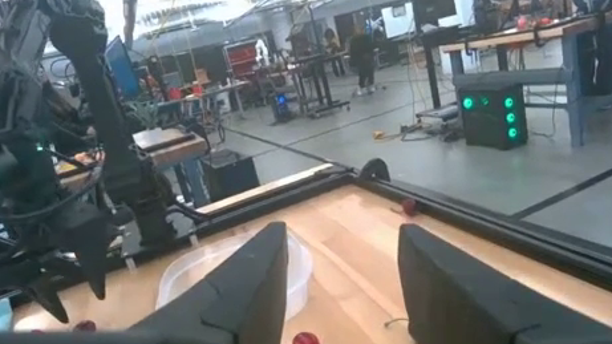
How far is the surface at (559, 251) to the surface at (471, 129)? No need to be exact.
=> I get 3.2m.
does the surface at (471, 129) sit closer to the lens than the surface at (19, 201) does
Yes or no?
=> no
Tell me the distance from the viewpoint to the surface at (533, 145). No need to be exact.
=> I'd say 3.2m.
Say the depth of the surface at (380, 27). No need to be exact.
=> 4.9m, roughly.
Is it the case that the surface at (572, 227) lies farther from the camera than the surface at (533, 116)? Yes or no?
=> no
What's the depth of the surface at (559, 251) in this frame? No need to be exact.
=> Maybe 0.4m.
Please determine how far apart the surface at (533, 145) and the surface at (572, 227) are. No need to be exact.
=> 1.3m
